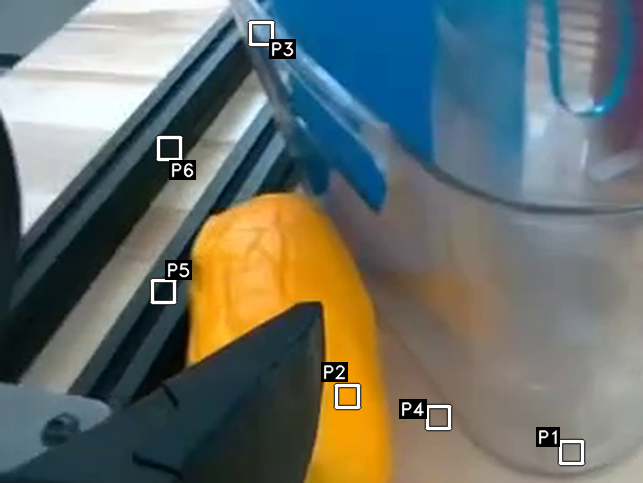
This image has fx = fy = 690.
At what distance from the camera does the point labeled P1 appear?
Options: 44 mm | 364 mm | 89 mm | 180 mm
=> 180 mm
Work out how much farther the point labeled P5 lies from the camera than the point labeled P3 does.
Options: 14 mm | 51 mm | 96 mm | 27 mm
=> 51 mm
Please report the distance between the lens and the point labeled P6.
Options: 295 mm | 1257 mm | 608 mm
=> 295 mm
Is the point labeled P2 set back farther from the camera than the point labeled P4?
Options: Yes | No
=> No
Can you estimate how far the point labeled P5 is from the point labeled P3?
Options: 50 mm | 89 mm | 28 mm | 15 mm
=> 89 mm
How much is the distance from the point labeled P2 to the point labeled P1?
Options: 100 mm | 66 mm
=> 66 mm
